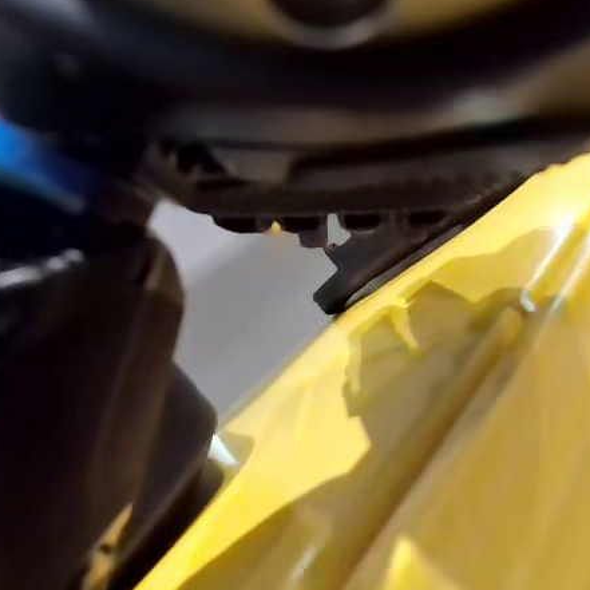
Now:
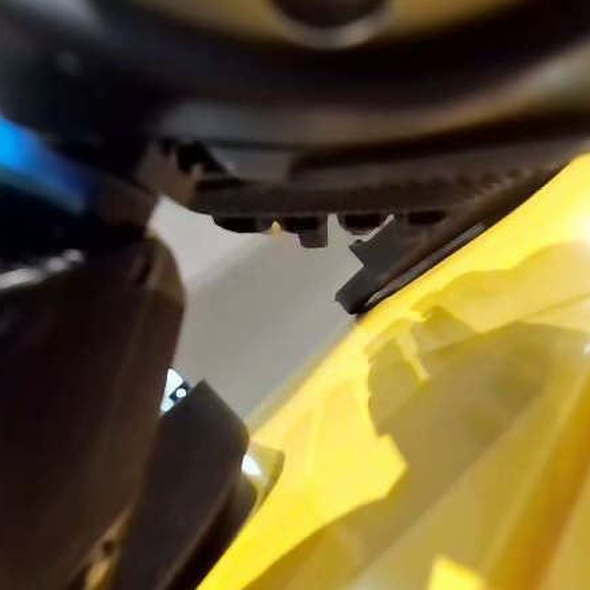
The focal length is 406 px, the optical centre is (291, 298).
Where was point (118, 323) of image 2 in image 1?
on the gripper
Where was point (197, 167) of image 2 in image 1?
on the gripper
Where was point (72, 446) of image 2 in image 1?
on the gripper
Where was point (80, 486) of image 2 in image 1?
on the gripper
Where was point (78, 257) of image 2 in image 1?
on the gripper
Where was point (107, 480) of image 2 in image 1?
on the gripper
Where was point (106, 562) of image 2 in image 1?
on the gripper
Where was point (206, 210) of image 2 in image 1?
on the gripper
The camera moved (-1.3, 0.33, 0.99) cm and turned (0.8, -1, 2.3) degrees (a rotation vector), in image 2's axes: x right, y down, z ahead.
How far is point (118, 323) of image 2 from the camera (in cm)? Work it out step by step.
Same point in image 1: it moves with the camera, so can't triangulate
Depth ≈ 5.9 cm
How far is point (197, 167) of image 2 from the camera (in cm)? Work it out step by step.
Same point in image 1: it moves with the camera, so can't triangulate
Depth ≈ 6.0 cm
